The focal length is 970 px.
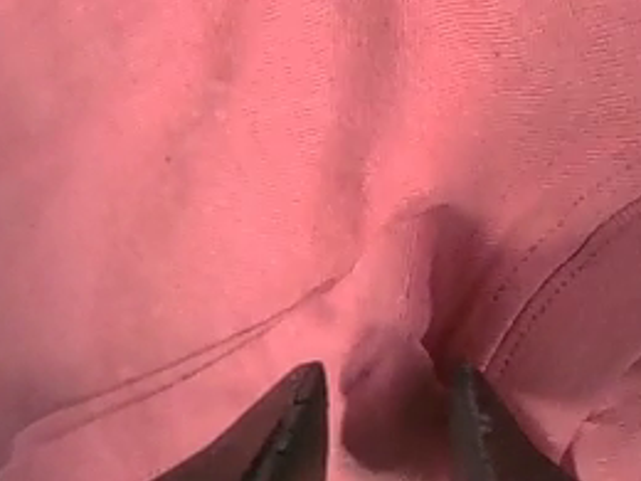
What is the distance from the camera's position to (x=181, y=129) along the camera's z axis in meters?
0.17

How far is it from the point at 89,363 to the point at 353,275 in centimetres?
7.5

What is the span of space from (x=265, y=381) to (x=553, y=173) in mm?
73

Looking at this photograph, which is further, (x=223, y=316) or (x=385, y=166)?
(x=223, y=316)

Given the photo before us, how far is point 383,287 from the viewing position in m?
0.15

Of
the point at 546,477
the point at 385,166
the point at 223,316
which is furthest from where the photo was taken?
the point at 223,316

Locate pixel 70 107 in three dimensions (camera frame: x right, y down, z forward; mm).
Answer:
(-45, -24, 180)

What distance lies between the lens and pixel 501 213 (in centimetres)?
14.0

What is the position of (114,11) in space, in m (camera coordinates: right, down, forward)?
(-0.034, -0.038, 0.166)

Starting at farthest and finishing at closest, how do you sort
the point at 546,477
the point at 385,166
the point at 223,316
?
the point at 223,316, the point at 385,166, the point at 546,477

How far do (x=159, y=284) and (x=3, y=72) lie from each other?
0.05 meters

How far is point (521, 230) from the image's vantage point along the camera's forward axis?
5.47 inches

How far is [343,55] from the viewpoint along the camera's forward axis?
0.15 m

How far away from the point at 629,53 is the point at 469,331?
0.162 ft

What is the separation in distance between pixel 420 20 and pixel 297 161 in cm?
3.4

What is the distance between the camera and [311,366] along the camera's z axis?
0.516 feet

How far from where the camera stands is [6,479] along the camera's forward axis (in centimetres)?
23.4

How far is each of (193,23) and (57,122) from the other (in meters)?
0.04

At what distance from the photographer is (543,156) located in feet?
0.44

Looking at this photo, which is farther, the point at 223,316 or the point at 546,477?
the point at 223,316

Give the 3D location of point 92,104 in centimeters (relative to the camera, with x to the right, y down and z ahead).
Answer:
(-4.0, -2.4, 17.7)

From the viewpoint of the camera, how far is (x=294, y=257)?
0.17m
